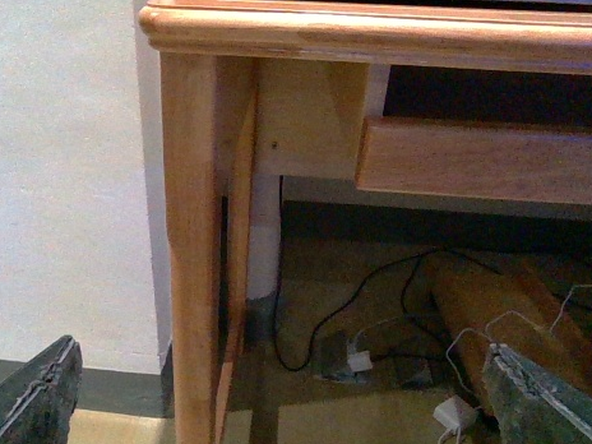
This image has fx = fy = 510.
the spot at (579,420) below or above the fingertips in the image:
below
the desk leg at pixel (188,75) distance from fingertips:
27 cm
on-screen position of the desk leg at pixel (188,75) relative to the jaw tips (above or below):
above
